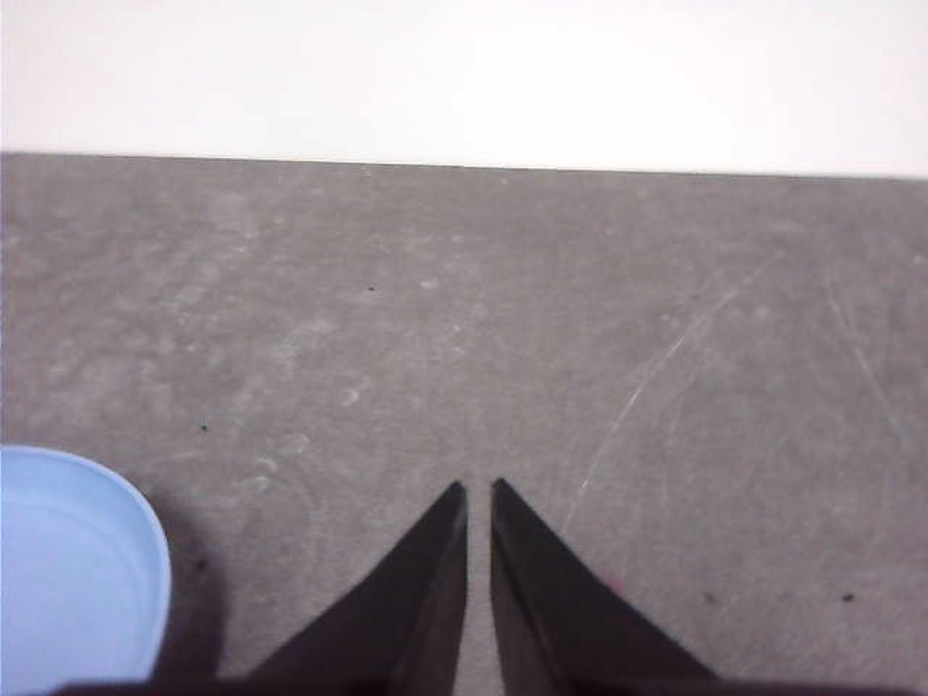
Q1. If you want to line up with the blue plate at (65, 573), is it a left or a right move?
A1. Left, no doubt.

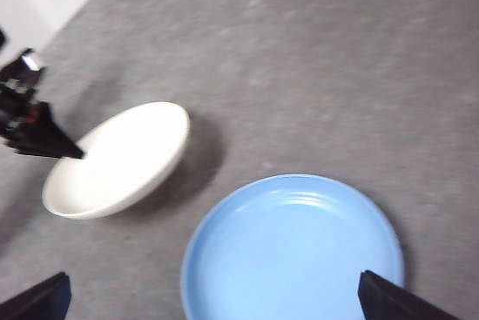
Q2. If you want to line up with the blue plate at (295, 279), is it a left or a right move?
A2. Right, no doubt.

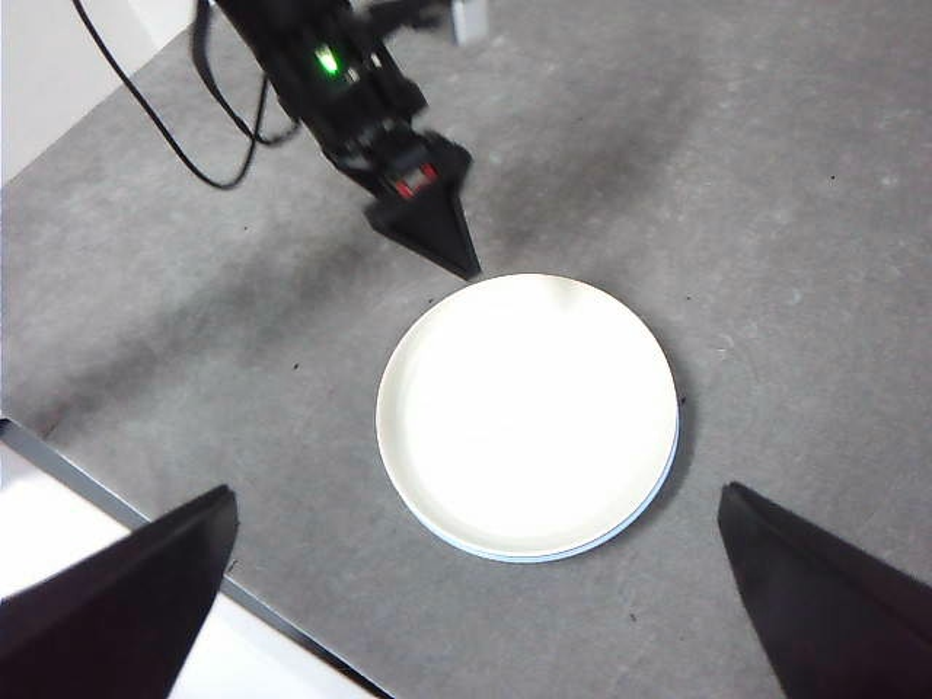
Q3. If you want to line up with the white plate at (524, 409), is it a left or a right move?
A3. Right, no doubt.

